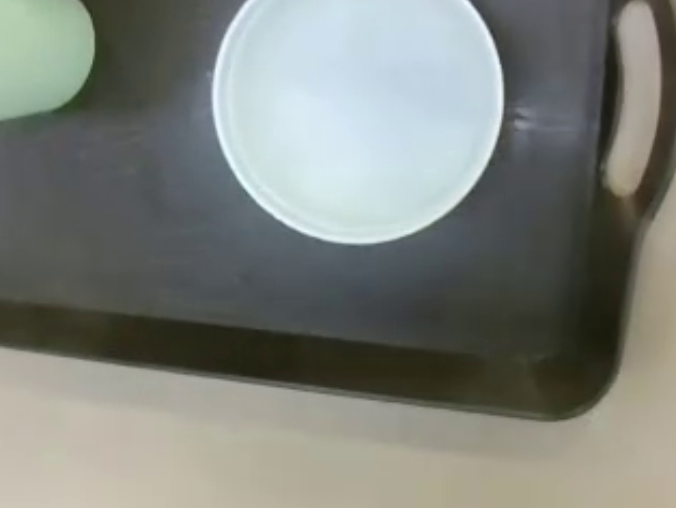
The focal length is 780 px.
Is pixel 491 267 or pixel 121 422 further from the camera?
pixel 121 422

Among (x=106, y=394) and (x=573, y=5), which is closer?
(x=573, y=5)

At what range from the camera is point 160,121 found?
1.230 ft

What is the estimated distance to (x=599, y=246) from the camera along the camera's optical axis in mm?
332

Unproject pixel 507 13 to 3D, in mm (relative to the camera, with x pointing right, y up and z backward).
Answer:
(73, 107, -329)

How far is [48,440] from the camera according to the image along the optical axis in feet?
1.429

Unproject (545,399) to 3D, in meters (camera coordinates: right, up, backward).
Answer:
(0.094, -0.064, -0.339)

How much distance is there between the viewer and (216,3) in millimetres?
357

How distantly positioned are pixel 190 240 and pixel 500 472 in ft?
0.632

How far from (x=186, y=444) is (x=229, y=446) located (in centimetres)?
2.6

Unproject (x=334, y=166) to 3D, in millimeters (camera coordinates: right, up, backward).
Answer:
(-1, 38, -340)

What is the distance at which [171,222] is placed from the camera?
0.384 metres

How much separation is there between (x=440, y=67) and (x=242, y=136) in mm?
89

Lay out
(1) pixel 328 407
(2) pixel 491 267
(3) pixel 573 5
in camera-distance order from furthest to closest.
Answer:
(1) pixel 328 407, (2) pixel 491 267, (3) pixel 573 5

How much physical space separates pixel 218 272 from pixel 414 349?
0.103 metres

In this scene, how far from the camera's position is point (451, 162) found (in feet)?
1.086

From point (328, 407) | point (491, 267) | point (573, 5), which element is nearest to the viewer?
point (573, 5)

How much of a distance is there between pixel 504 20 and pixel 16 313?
0.296 m

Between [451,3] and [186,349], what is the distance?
0.206 metres

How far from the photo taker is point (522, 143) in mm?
338

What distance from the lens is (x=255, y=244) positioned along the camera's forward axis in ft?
1.234

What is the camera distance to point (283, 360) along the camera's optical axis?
0.369m

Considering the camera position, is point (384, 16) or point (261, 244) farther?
point (261, 244)
